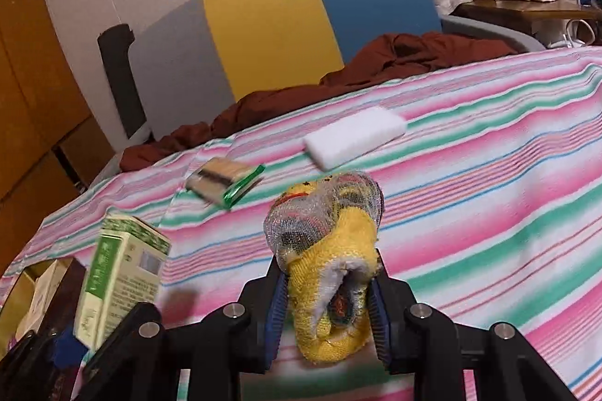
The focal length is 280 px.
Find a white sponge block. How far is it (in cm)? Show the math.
Location: (359, 134)
Edges: (311, 155), (398, 115)
Apparent size = sqrt((398 - 311)^2 + (155 - 115)^2) = 96 px
Physical size ≈ 9.9 cm
Distance = focal length * physical size / apparent size = 280 * 9.9 / 96 = 28.9 cm
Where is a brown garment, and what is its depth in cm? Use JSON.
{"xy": [390, 56], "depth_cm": 53.0}
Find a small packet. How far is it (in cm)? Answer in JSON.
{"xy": [220, 181], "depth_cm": 27.1}
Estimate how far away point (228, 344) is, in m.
0.062
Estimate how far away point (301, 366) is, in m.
0.128
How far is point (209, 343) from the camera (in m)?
0.061
